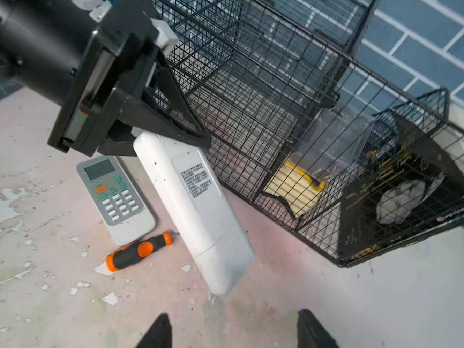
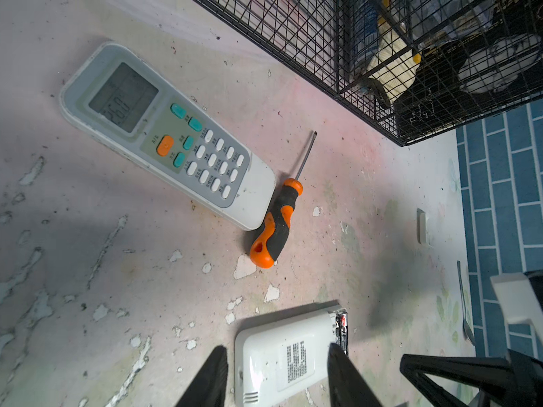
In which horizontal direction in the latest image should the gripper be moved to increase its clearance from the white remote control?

right

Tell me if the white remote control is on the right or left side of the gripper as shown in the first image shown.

left

